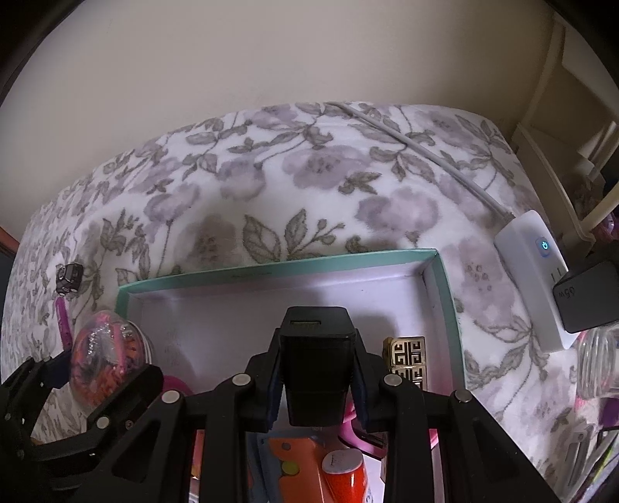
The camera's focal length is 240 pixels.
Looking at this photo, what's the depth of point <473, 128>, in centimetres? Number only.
21.3

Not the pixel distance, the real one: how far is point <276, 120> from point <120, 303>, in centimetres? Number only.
24.6

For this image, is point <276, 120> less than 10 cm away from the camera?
no

